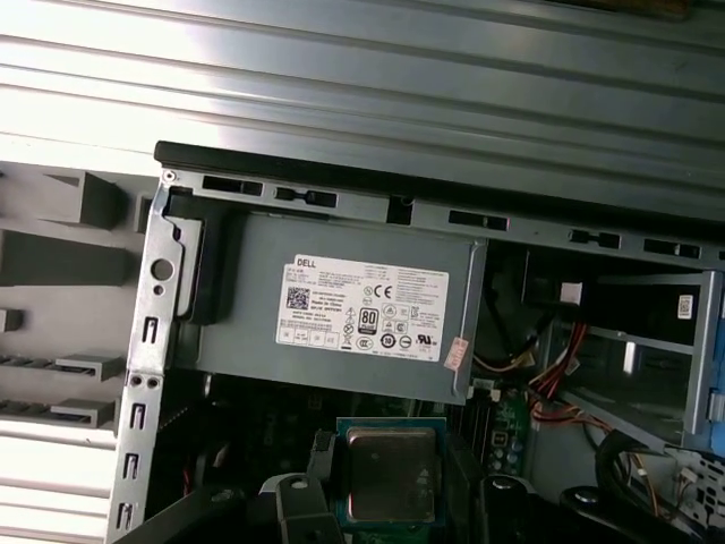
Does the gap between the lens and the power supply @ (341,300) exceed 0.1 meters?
yes
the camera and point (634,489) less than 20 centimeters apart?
no
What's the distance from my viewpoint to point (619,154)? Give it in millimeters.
377 millimeters
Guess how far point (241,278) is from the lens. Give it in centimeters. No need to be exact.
21 centimeters
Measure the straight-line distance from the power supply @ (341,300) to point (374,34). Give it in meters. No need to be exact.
0.27 meters
